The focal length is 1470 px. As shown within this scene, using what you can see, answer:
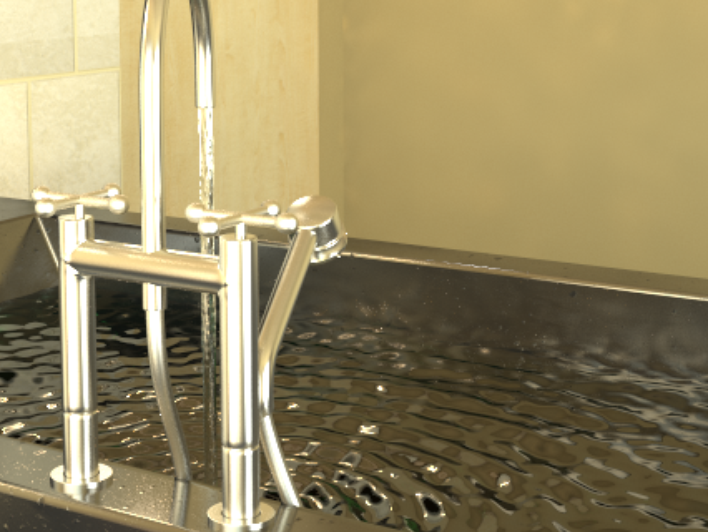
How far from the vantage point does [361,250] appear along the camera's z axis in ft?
7.19

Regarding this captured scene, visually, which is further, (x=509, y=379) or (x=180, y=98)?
(x=180, y=98)

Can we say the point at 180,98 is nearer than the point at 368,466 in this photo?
No

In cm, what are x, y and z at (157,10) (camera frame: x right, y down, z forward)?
(-16, -20, 115)

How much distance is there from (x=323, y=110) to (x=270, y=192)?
41 centimetres

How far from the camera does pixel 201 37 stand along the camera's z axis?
1.37m

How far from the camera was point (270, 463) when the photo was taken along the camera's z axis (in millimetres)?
1211

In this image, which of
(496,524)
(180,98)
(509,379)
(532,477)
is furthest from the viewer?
(180,98)

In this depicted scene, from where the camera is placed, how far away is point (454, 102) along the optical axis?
15.4 ft

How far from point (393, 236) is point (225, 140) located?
836mm

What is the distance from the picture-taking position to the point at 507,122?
462cm

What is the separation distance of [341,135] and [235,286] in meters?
3.80

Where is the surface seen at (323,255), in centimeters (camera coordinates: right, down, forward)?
(-3, -1, 133)

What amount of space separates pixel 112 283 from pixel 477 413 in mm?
812

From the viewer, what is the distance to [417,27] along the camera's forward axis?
471cm

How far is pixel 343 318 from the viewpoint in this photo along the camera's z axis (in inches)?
86.9

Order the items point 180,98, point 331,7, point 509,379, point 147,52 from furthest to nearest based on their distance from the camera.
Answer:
point 331,7
point 180,98
point 509,379
point 147,52

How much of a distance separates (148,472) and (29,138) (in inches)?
75.1

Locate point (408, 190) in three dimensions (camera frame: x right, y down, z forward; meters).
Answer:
(0.18, -0.25, 4.84)

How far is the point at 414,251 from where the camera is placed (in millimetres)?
2184

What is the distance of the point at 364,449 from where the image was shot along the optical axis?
170cm

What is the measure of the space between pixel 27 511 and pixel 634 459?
0.72 meters

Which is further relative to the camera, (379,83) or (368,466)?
(379,83)
